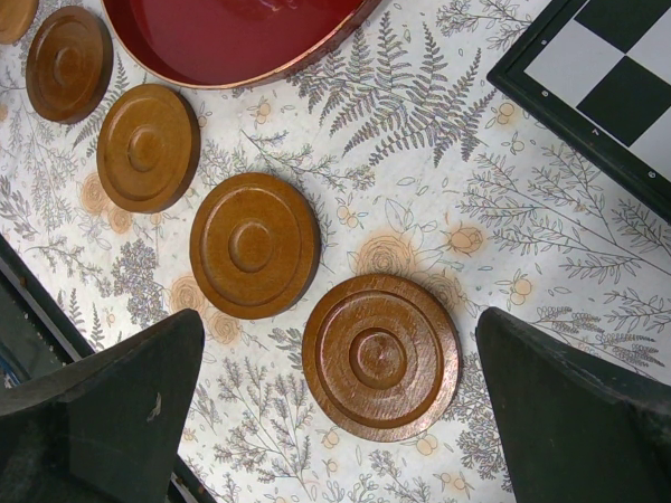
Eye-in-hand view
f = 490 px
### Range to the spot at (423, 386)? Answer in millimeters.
about 304 millimeters

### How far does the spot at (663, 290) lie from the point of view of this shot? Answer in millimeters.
about 258 millimeters

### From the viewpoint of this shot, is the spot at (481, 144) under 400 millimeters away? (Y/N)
Y

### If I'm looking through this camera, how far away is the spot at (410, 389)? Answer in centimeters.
about 30.8 centimeters

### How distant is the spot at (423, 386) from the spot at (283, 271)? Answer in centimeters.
about 12.6 centimeters

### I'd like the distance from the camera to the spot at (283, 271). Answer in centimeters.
about 35.0 centimeters

